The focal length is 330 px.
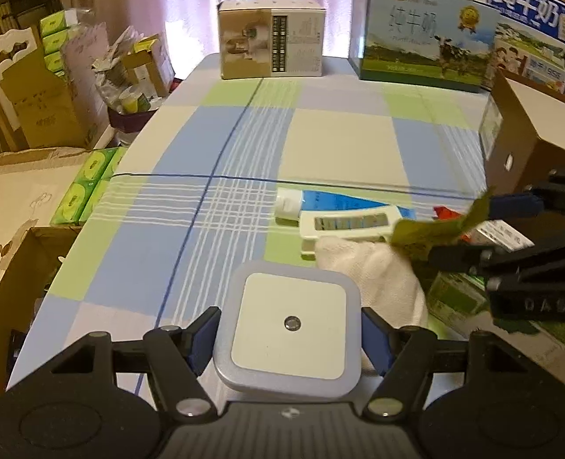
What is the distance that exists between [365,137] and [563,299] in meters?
0.345

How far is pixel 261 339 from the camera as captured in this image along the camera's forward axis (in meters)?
0.125

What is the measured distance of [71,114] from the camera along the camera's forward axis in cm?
85.7

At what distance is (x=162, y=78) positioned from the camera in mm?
951

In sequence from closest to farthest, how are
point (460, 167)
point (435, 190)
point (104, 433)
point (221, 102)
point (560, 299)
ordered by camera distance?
point (104, 433) → point (560, 299) → point (435, 190) → point (460, 167) → point (221, 102)

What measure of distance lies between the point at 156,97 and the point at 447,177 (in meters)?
0.941

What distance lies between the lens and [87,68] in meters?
0.879

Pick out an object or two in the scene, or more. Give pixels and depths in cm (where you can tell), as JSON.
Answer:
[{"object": "olive-green packet", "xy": [427, 235], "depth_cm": 19.2}, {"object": "white cloth", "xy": [370, 274], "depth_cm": 19.5}, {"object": "checked tablecloth", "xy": [335, 138], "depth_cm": 40.7}, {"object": "small beige box", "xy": [271, 39], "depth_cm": 49.4}, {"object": "square grey night light", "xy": [293, 332]}, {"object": "brown box", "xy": [528, 129], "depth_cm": 23.0}]

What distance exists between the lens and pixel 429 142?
1.345 feet

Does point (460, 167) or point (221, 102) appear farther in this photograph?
point (221, 102)

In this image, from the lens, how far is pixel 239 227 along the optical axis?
30.1 cm

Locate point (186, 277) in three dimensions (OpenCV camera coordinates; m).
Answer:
(-0.079, 0.039, 0.261)

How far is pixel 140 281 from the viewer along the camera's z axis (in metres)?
0.256

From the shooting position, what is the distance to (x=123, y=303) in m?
0.240

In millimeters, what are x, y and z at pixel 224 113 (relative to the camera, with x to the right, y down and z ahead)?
(-85, -168, 452)

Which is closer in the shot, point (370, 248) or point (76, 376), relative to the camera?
point (76, 376)

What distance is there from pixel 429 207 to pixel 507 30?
0.522 metres

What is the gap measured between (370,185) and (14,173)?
1.159 meters
